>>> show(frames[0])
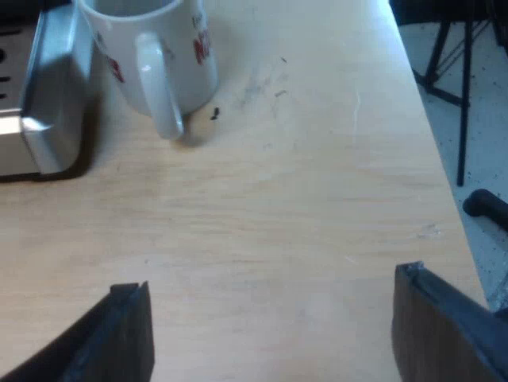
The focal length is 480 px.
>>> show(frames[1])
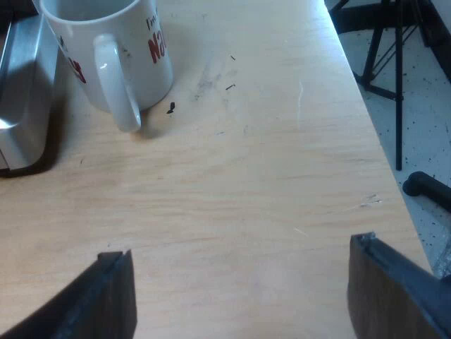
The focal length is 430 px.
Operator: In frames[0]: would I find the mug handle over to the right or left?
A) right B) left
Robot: B
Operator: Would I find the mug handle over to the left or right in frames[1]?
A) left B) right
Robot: A
